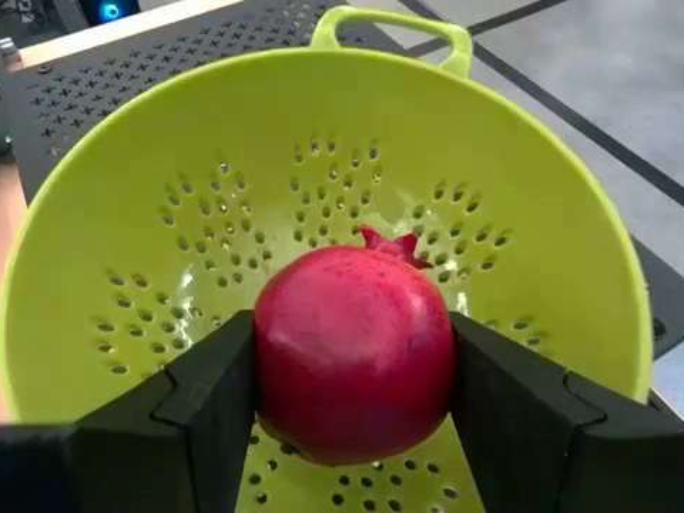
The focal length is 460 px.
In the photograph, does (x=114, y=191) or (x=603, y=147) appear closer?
(x=114, y=191)

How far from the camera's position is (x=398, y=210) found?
6.95 inches

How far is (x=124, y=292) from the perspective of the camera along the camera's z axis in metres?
0.144

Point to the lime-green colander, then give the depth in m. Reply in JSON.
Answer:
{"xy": [127, 271], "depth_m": 0.146}

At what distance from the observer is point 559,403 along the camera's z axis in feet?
0.219

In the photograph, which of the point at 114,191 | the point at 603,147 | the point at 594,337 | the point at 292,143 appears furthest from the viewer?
the point at 603,147

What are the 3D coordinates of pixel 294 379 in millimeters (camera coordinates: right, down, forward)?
(-9, 24, 90)

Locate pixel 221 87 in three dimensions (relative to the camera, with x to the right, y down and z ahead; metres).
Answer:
(-0.040, -0.056, 0.150)

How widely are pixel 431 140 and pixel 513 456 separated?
0.373ft

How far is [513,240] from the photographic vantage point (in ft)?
0.489

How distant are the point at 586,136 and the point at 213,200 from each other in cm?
182.0

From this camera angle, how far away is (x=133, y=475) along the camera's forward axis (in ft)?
0.145

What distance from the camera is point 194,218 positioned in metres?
0.165

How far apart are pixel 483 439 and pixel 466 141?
102mm

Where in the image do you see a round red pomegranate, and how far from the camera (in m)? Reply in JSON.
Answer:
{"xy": [354, 349], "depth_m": 0.089}

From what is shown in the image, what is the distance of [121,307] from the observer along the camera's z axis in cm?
14.4

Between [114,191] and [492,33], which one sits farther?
[492,33]

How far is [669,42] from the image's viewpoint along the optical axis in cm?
203.0

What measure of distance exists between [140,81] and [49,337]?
0.663ft
